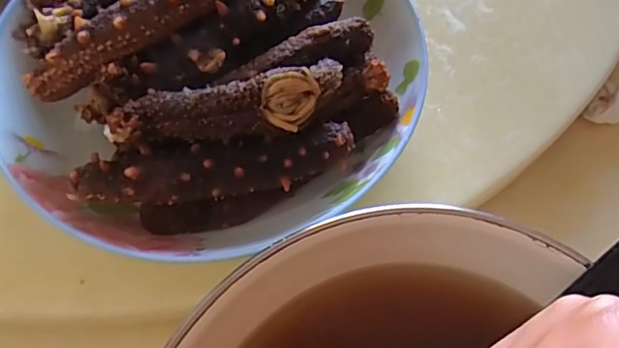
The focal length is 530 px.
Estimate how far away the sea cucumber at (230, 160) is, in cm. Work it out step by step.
Edges: (73, 190), (350, 151)
Real size ≈ 11.0 cm
Apparent size = sqrt((350 - 73)^2 + (190 - 151)^2) = 280 px
Depth = focal length * real size / apparent size = 530 * 11.0 / 280 = 20.8 cm
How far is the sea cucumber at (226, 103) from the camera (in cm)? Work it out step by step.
Edges: (104, 133), (337, 91)
Real size ≈ 9.2 cm
Apparent size = sqrt((337 - 104)^2 + (133 - 91)^2) = 237 px
Depth = focal length * real size / apparent size = 530 * 9.2 / 237 = 20.6 cm
